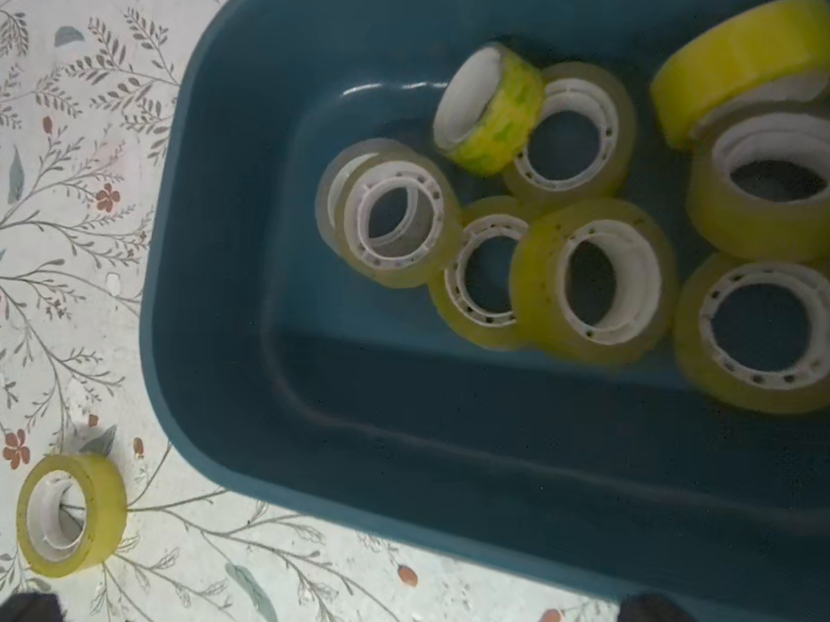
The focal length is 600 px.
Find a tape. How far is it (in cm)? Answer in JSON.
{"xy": [776, 56], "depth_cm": 16.0}
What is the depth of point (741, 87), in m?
0.164
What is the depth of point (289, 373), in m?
0.249
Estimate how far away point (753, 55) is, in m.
0.162
